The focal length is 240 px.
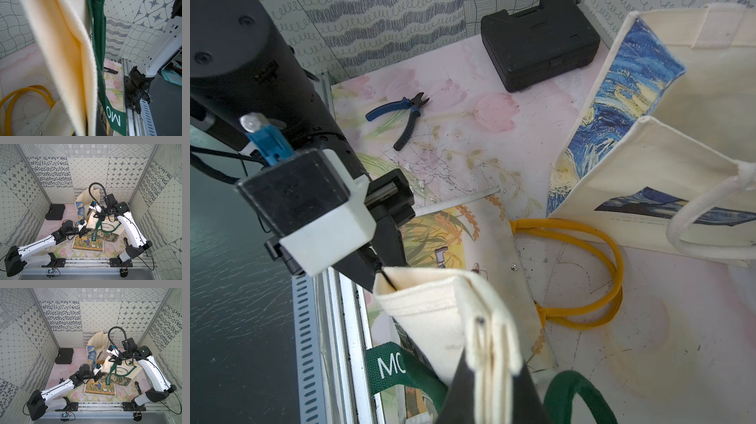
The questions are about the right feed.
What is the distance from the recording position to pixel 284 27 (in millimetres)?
538

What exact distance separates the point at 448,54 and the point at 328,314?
62.1 centimetres

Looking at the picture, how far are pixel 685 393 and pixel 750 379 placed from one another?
0.103 m

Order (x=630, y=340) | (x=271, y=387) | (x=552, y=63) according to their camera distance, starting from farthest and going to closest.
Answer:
1. (x=552, y=63)
2. (x=271, y=387)
3. (x=630, y=340)

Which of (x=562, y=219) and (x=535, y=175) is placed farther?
(x=535, y=175)

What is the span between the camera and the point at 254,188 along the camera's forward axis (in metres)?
0.098

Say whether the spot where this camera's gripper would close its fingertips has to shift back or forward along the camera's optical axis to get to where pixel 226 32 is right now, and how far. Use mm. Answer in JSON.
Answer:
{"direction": "forward", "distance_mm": 38}

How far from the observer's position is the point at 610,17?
585 mm

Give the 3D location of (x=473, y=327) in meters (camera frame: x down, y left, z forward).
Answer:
(0.032, 0.000, 0.072)

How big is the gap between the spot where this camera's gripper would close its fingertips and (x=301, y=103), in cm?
18.9

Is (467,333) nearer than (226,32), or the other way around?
(467,333)

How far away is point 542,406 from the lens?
0.060 meters

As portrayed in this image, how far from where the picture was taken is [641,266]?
0.414 m

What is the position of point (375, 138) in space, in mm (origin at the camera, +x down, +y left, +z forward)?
(-161, 226, 567)

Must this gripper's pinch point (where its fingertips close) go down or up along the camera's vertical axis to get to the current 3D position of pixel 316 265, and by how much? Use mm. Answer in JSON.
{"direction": "up", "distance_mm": 27}

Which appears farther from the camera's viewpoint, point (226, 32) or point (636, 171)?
point (636, 171)

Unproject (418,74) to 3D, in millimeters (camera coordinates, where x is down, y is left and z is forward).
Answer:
(-332, 137, 616)

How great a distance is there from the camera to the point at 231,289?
1.599 feet

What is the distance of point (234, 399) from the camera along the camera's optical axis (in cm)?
42.7

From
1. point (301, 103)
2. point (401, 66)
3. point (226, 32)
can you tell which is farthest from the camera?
point (401, 66)

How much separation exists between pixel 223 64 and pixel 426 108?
47.7 cm

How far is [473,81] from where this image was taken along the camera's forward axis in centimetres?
58.9

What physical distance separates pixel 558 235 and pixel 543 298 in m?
0.110

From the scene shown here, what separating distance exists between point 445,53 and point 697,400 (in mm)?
829

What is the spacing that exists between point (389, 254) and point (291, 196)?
0.094m

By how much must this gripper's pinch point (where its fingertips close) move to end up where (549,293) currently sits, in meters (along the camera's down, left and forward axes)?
(0.088, -0.131, 0.325)

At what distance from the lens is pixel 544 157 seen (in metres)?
0.504
